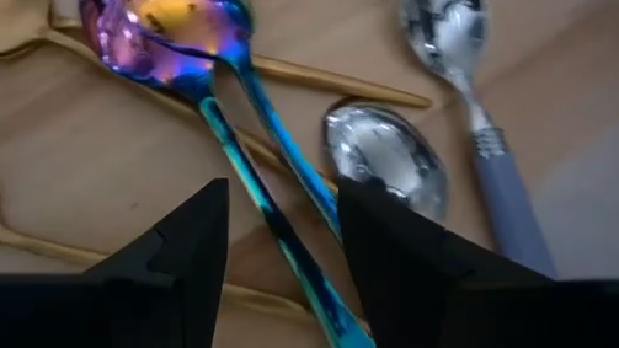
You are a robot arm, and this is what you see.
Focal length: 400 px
| the lilac handle at <518, 233> forward distance from tips along the tool axis | 1.0 in |
| the silver spoon at <379, 149> depth along approach from the gripper tips | 1.4 in |
| the teal handle at <327, 299> side relative to gripper (left/right) | Right |
| shift to point the jaws at the silver spoon at <379, 149> | Right: 1.4 in; up: 0.0 in |
| planar fingertip move to the lilac handle at <518, 233> | Right: 3.4 in; down: 1.1 in |
| the teal handle at <327, 299> camera range | 5.1 in |
